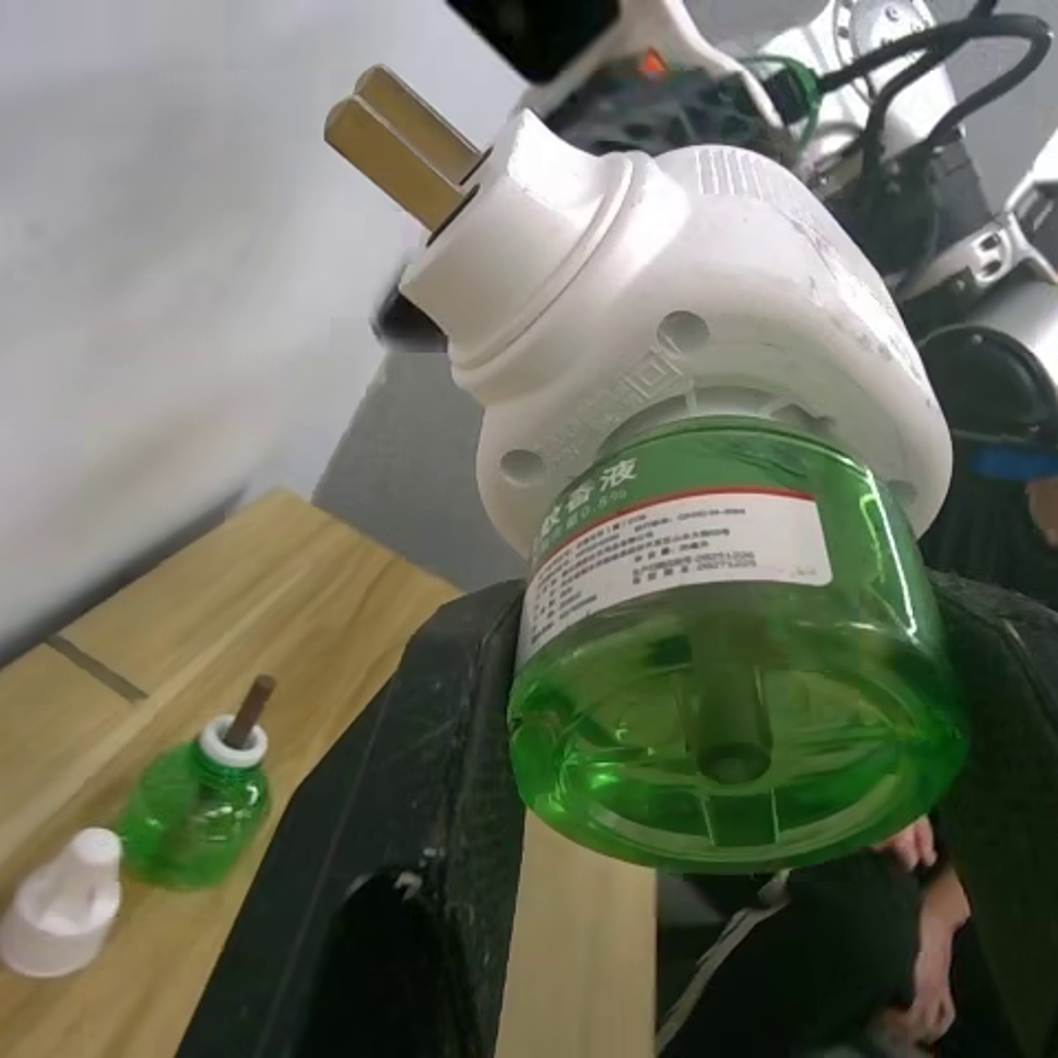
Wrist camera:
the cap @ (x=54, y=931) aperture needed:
0.026 meters
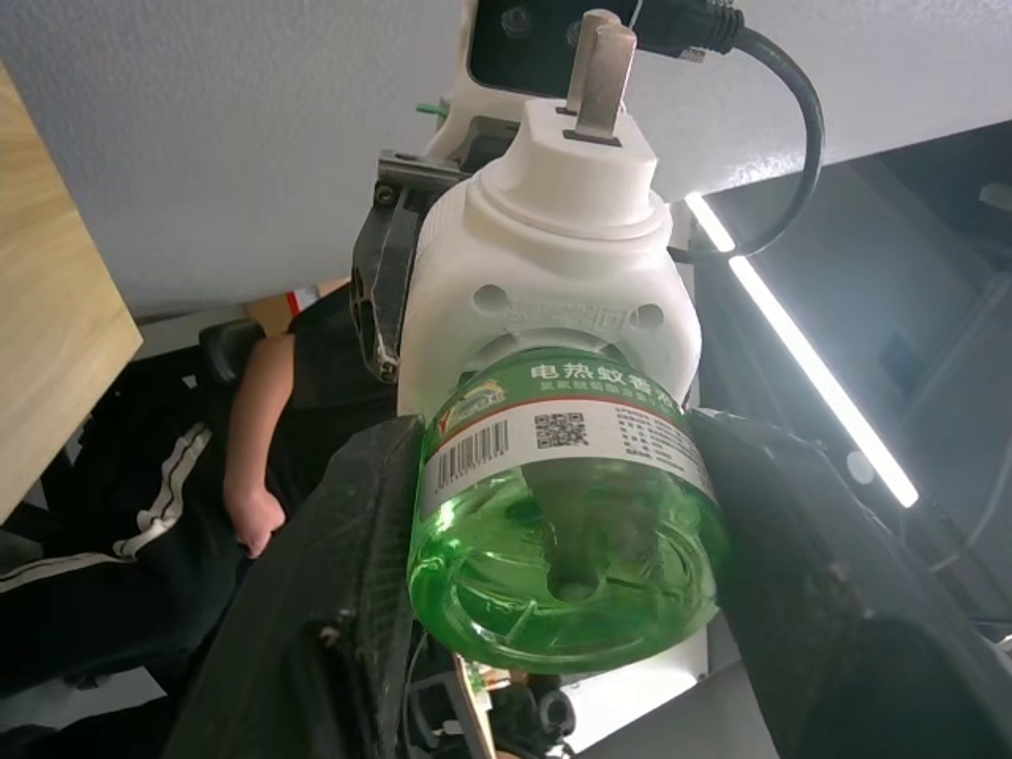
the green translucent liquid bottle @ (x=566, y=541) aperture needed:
0.038 meters
